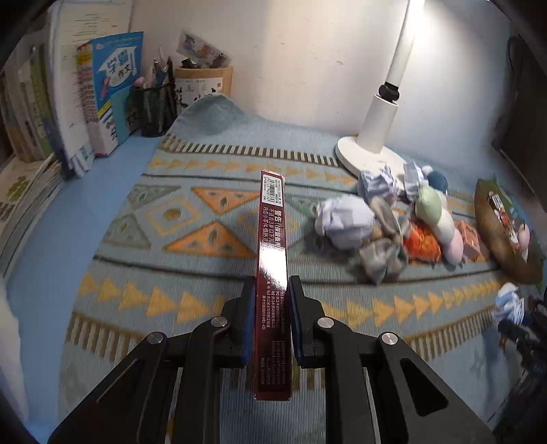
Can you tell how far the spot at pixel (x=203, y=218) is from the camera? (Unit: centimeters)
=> Somewhere near 20.2 centimeters.
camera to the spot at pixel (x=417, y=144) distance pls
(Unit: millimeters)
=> Estimated at 378 millimeters.
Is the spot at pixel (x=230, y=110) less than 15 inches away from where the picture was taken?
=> Yep
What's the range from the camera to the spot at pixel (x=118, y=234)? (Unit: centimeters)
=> It's roughly 17.2 centimeters from the lens.
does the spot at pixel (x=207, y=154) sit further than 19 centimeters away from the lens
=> Yep
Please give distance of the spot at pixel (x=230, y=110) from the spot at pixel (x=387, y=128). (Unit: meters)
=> Roughly 0.263 meters.
